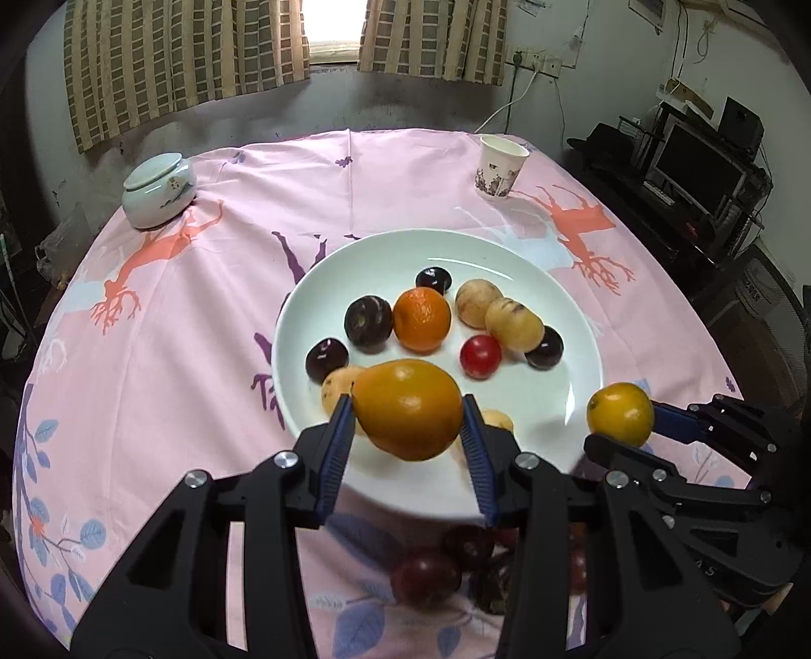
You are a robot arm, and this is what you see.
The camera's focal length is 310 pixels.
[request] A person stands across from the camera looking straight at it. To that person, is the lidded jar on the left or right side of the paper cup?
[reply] right
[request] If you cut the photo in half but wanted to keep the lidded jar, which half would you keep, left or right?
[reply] left
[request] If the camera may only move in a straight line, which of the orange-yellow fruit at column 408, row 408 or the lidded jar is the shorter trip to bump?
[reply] the orange-yellow fruit
